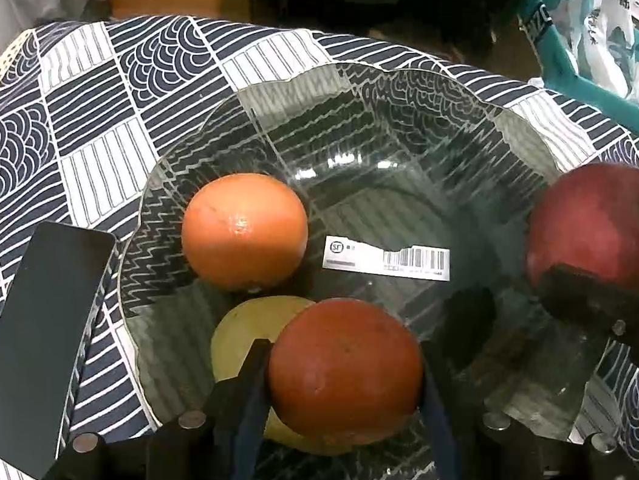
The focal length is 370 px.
(1) If the photo were rotated a quarter turn counterclockwise, would the black phone end up nearer the bottom or top?
Solution: Bottom.
(2) To pass between the red apple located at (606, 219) and the large orange located at (346, 367) without going around either, which side of the large orange located at (346, 367) should the fingers skim past, left or right?
Solution: Right.
(3) Imagine arms parked at each side of the frame. Which arm, left or right, would need to stretch more to reach the red apple?
Solution: Left.
(4) To keep the black phone from colliding with the large orange located at (346, 367), which sideways direction in the image should it not be moved, right or left?
Solution: Right.
(5) If the only one of the black phone and the large orange located at (346, 367) left unmoved is the one nearest the lens, is the black phone left unmoved?
Solution: No.
(6) If a ripple spread out evenly in all directions from the camera, which object would it pass first, the large orange located at (346, 367) or the black phone?
Solution: The large orange.
